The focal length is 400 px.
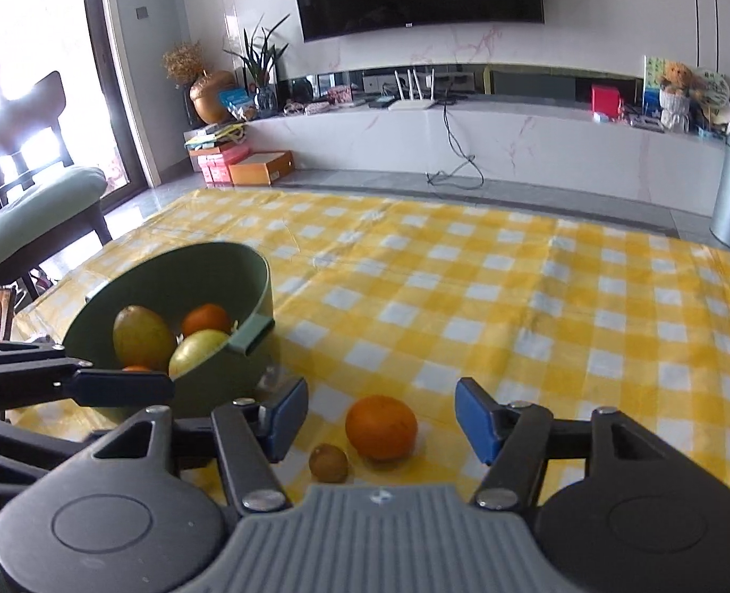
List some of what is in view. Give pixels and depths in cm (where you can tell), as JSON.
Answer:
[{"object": "small brown fruit", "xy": [328, 462], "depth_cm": 22.8}, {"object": "green bowl", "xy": [186, 278], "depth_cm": 36.7}, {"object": "cushion", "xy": [36, 209]}]

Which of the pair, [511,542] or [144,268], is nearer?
[511,542]

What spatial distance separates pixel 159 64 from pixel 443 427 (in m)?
2.91

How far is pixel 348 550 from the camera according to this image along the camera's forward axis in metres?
0.04

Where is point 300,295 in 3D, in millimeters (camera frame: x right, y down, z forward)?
(-65, -1, 402)

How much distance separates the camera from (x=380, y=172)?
1.83m

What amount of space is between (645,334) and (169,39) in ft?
10.00

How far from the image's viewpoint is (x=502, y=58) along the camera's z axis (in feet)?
4.77

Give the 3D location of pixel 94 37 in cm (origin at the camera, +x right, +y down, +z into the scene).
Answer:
(-183.0, -169.8, 175.6)

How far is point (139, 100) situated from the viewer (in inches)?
83.89

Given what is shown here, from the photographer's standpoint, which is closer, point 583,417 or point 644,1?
point 583,417

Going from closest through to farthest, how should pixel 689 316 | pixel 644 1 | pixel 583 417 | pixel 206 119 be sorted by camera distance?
pixel 583 417 → pixel 689 316 → pixel 644 1 → pixel 206 119

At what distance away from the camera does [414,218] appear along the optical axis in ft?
1.64

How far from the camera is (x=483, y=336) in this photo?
12.49 inches

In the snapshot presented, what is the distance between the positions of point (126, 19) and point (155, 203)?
134.2 cm

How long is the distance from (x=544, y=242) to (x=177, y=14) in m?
2.98

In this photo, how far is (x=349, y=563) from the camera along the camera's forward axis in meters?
0.04

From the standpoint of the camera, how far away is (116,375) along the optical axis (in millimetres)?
158
